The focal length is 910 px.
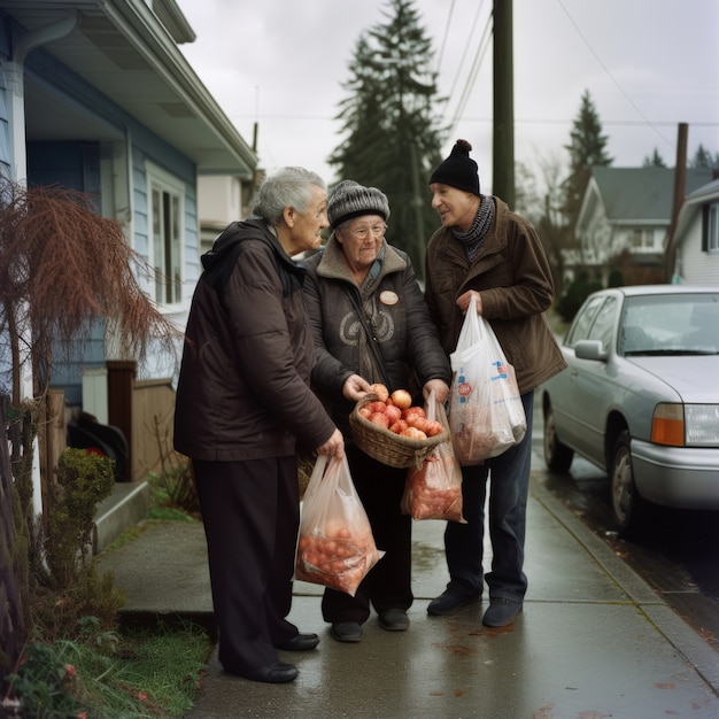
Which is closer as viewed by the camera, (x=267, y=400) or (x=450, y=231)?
(x=267, y=400)

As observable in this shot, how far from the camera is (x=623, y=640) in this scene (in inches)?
160

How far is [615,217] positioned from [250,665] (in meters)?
52.5

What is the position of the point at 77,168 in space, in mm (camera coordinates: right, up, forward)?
(-2417, 1639, 7828)

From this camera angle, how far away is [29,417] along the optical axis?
11.4 feet

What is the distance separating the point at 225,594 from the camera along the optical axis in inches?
138

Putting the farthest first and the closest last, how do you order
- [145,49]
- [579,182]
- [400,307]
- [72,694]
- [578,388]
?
[579,182] → [578,388] → [145,49] → [400,307] → [72,694]

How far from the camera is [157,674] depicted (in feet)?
11.6

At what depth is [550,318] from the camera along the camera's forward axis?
142 feet

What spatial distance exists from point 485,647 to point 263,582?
1.07 meters

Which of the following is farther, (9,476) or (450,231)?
(450,231)

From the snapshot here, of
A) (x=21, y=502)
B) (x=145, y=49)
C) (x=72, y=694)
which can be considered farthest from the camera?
(x=145, y=49)

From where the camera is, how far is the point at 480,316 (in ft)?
13.7

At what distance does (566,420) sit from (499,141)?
3.60 m

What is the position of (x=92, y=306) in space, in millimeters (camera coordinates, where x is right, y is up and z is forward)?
(-853, 171, 2918)

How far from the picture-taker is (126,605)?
406 cm

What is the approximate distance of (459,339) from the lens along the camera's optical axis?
13.7 feet

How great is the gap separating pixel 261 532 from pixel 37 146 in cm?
546

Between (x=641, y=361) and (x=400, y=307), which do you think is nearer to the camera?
(x=400, y=307)

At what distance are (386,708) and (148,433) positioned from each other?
4487 millimetres

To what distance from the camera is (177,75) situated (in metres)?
6.66

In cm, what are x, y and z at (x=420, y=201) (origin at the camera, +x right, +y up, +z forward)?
(285, 733, 4241)

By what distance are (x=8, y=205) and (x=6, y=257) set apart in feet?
0.88
